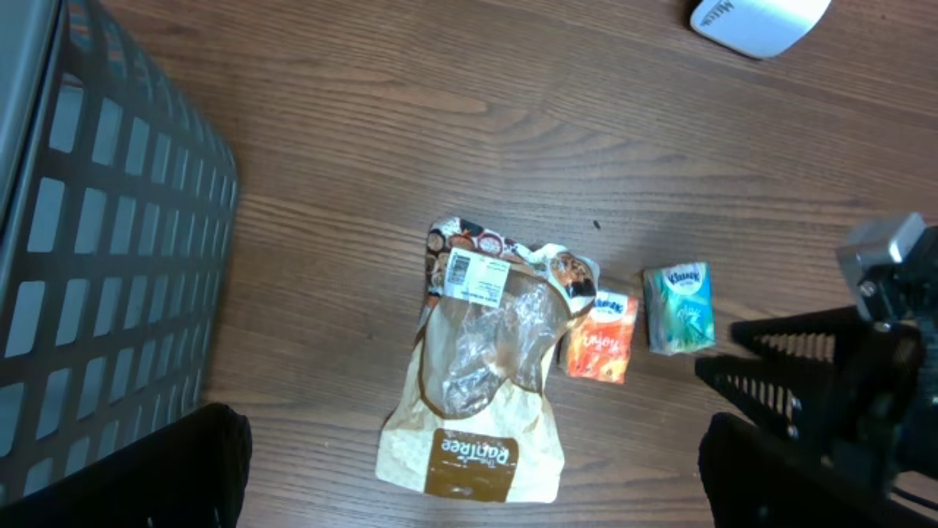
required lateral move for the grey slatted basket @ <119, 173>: Left.
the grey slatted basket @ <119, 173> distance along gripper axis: 0.131 m.
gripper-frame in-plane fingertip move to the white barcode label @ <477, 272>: Right: 0.004 m; down: 0.099 m.
